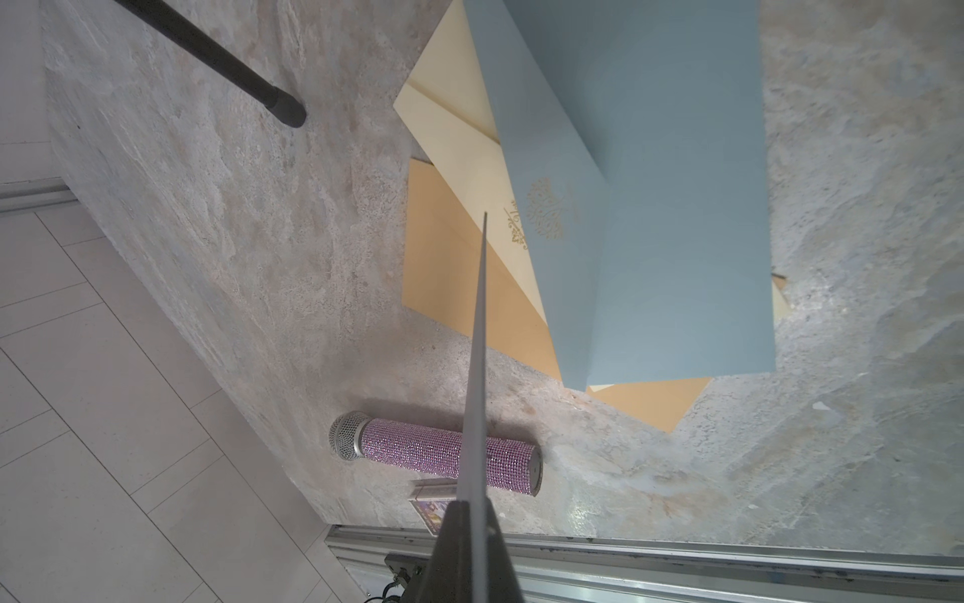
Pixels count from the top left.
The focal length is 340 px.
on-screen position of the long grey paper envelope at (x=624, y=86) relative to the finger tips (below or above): Above.
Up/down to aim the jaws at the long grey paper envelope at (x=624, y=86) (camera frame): Up.
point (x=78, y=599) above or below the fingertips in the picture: Below.
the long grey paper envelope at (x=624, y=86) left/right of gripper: Right.
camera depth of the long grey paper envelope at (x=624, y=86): 16.0 cm.
